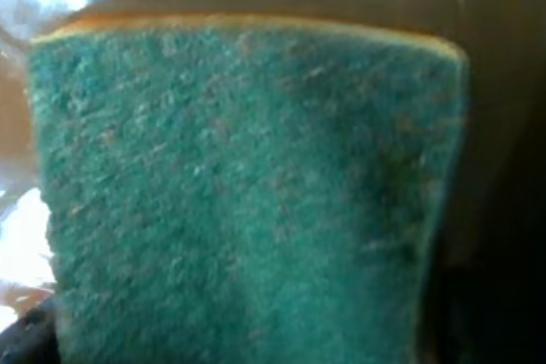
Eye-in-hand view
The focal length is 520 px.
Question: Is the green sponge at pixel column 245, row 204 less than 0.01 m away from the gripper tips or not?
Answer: No.

